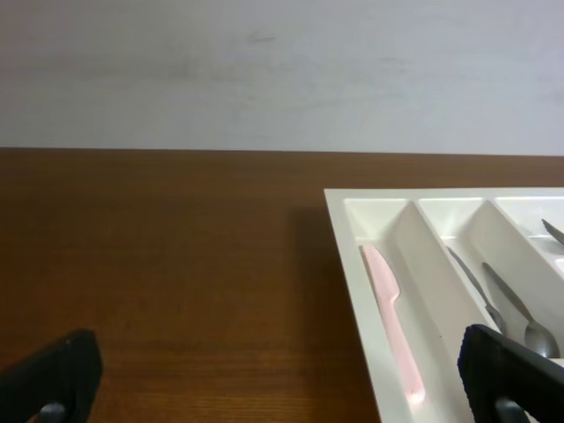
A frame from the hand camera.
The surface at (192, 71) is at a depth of 56.7 cm.
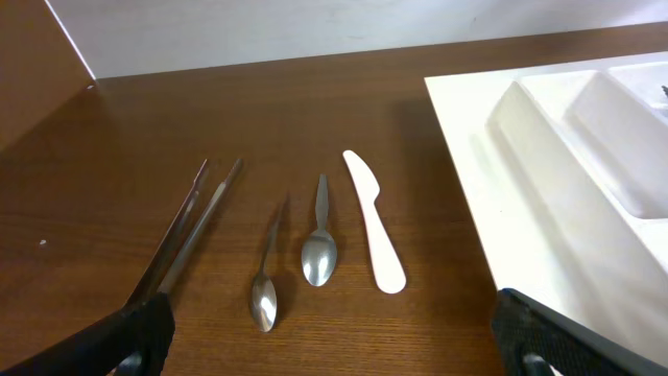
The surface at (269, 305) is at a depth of 24.5 cm.
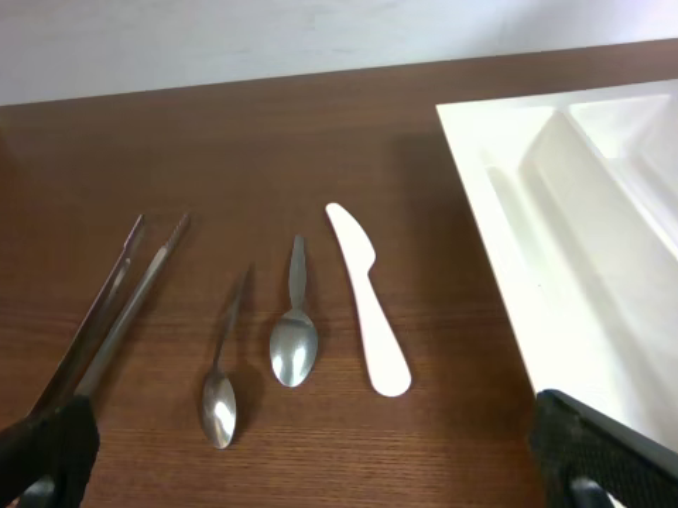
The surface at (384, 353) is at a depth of 27.0 cm.
